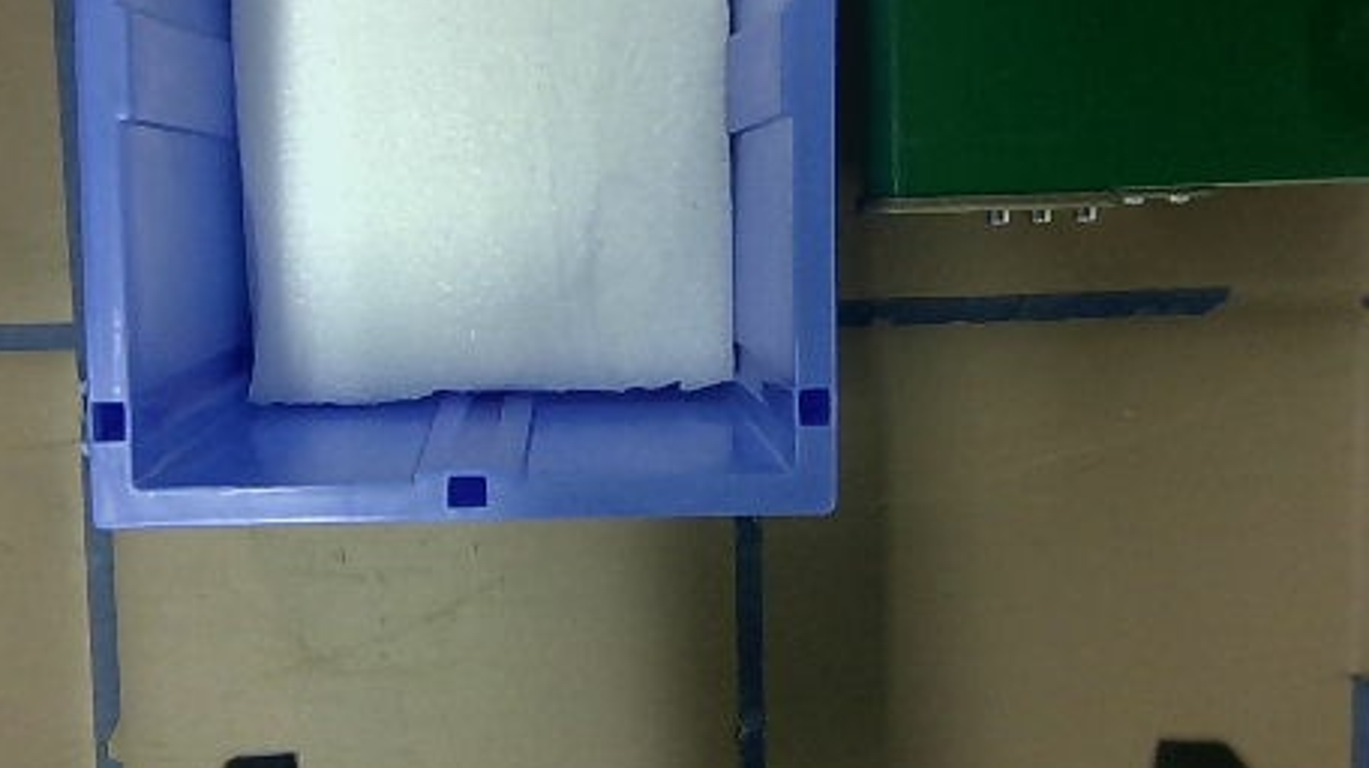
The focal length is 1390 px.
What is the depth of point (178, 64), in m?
0.41
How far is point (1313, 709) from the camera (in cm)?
54.3
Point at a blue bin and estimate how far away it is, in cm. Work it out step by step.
Location: (184, 454)
Edge pixels: (76, 45), (830, 45)
Span in pixels = 830 - 76 = 754 px
True span: about 20.0 cm
Depth = focal length * true span / span in pixels = 1390 * 20.0 / 754 = 36.9 cm
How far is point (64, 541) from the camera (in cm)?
51.4
